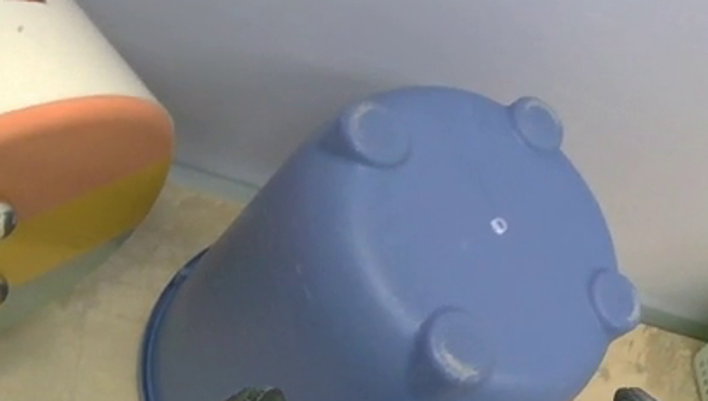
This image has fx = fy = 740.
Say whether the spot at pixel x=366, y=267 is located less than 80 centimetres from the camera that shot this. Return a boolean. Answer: true
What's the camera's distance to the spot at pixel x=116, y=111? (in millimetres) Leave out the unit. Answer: 352
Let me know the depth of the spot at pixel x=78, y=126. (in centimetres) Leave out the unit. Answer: 33.8
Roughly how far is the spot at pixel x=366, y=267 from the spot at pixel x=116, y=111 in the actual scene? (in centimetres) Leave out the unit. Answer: 12.8
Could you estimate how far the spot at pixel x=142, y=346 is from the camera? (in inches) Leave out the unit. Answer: 21.5
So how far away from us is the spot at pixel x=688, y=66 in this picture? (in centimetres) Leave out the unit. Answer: 48.6
